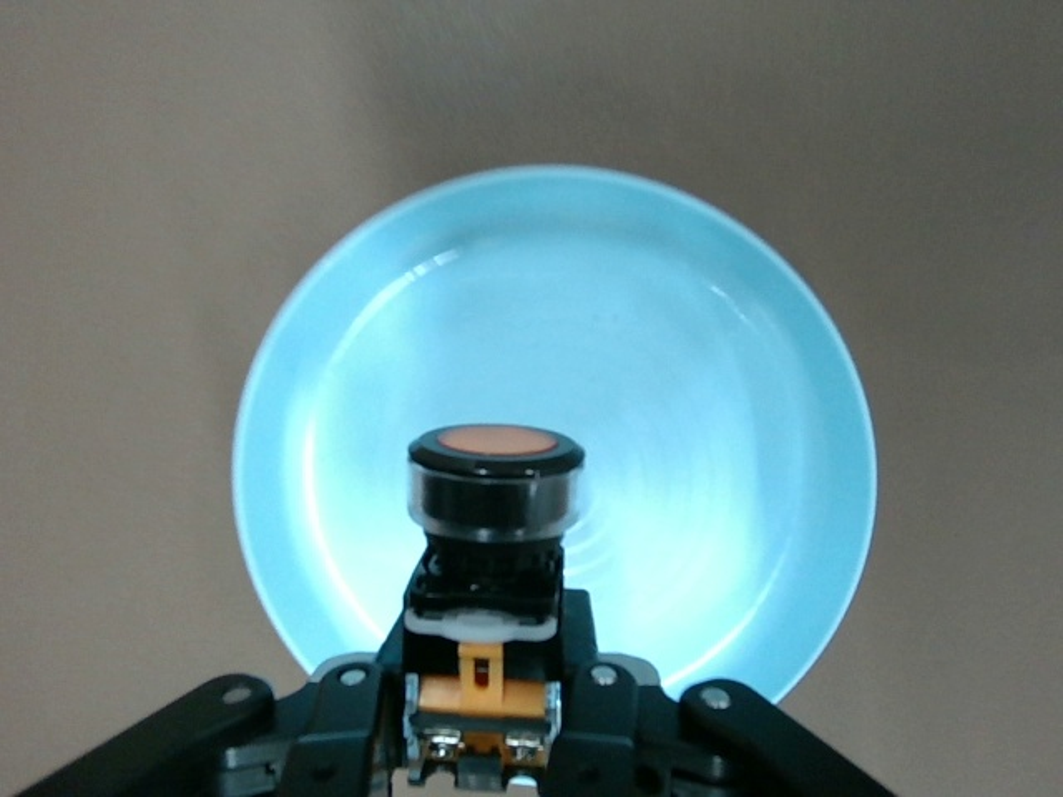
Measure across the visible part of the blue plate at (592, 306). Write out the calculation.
Actual size ≈ 18.2 cm
Edges: (242, 406), (872, 446)
Size in pixels = √((872 - 242)² + (446 - 406)²) = 631 px
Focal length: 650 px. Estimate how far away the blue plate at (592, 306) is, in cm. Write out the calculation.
Depth = focal length × actual size / size in pixels = 650 × 18.2 / 631 = 18.7 cm
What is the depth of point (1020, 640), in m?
0.21
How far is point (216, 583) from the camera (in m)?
0.22
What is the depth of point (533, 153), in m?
0.19
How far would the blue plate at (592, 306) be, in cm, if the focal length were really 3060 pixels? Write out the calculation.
Depth = focal length × actual size / size in pixels = 3060 × 18.2 / 631 = 88.3 cm
